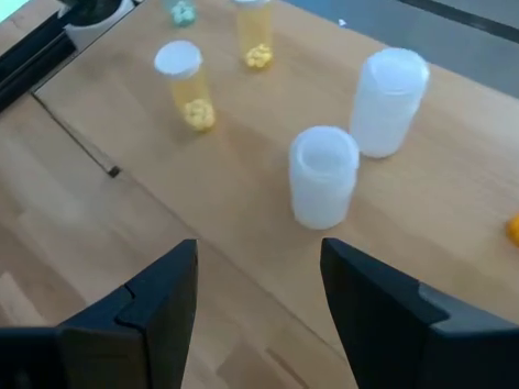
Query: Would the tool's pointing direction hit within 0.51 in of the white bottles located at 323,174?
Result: nope
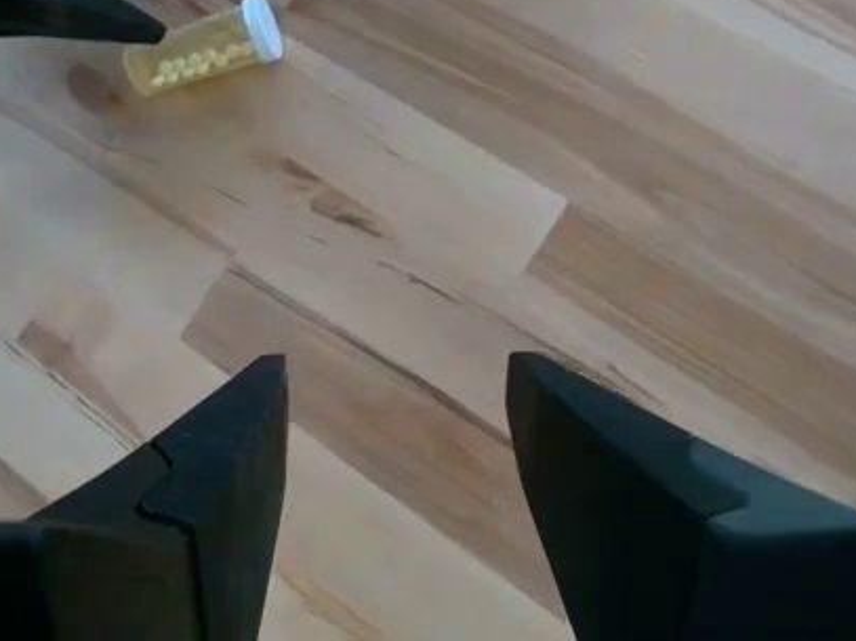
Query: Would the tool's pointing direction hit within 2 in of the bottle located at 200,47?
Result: nope
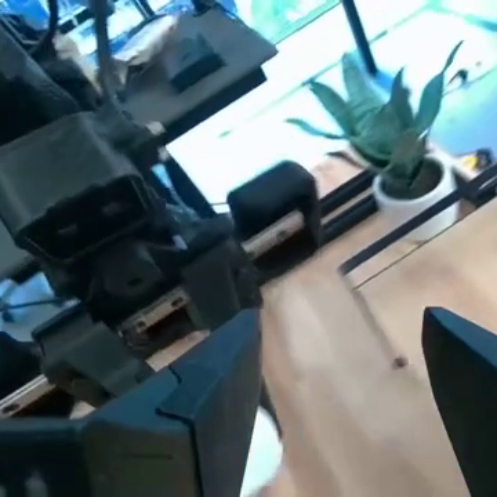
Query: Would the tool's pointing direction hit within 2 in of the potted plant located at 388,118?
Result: nope
